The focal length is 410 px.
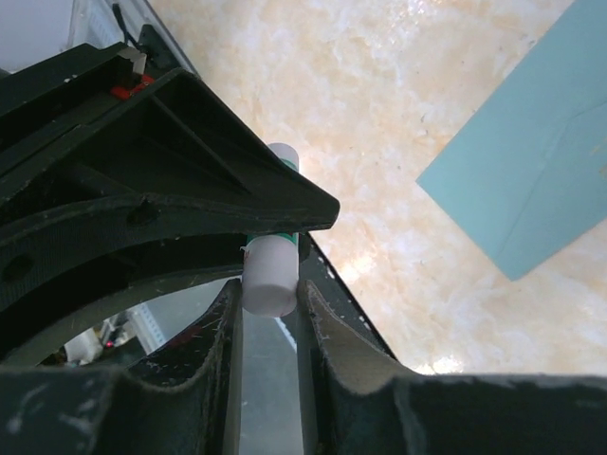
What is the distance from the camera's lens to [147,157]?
0.429 feet

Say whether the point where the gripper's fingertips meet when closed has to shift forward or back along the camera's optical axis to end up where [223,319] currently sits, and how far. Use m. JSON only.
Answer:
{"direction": "back", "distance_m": 0.040}

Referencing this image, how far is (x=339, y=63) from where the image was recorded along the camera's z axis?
0.38m

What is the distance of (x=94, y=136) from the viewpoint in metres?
0.11

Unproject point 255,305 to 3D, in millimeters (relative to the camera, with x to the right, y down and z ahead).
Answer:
(-16, 26, 136)

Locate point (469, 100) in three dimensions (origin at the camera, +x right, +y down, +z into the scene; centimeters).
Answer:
(12.3, -9.4, 31.1)

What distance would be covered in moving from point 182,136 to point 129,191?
0.04 meters

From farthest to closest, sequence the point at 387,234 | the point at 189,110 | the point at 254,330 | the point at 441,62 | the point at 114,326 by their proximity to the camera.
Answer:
the point at 114,326
the point at 254,330
the point at 387,234
the point at 441,62
the point at 189,110

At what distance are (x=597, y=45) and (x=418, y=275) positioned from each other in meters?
0.21

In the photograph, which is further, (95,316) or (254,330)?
(254,330)

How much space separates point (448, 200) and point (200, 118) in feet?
0.81

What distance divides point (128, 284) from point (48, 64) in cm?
7.0

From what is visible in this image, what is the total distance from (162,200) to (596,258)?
296mm

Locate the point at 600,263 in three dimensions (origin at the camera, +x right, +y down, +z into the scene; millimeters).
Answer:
(201, 25, 283)

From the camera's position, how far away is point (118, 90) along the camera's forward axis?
135mm

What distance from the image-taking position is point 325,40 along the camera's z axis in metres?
0.38

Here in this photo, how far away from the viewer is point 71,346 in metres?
0.99

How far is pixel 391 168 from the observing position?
0.37m

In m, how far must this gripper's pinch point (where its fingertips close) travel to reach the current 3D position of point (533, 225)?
0.24

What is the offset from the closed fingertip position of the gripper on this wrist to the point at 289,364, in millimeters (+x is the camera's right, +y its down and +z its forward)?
(-8, 159, 392)

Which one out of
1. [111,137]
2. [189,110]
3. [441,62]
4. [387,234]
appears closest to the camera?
[111,137]

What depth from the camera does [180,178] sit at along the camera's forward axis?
0.433ft

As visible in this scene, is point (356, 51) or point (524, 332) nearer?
point (524, 332)

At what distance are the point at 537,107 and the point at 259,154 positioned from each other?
222 millimetres

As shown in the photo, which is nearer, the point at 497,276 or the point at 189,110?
the point at 189,110

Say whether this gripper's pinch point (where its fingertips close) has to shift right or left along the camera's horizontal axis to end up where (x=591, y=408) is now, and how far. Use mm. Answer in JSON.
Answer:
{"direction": "right", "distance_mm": 33}

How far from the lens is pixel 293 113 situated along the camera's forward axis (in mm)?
428
